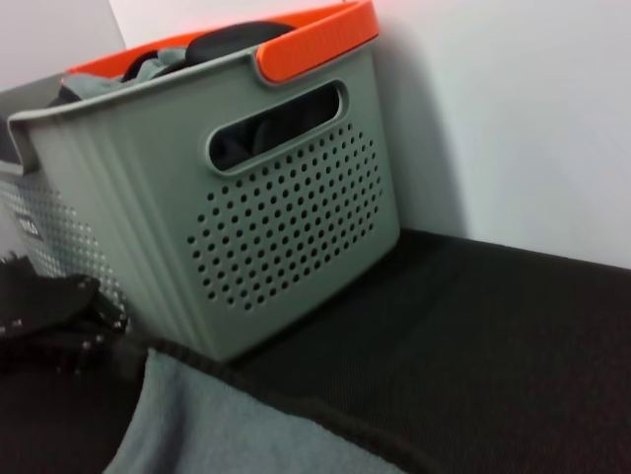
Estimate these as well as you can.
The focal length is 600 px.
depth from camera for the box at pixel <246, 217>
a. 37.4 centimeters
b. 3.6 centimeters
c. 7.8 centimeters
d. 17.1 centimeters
a
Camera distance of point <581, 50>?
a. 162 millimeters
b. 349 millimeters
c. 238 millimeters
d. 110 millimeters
b
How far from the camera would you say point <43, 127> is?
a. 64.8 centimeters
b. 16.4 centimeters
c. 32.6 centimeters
c
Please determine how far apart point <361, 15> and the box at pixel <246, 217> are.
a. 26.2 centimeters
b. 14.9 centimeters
b
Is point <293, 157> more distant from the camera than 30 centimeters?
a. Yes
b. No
a
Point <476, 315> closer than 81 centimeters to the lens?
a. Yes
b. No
a
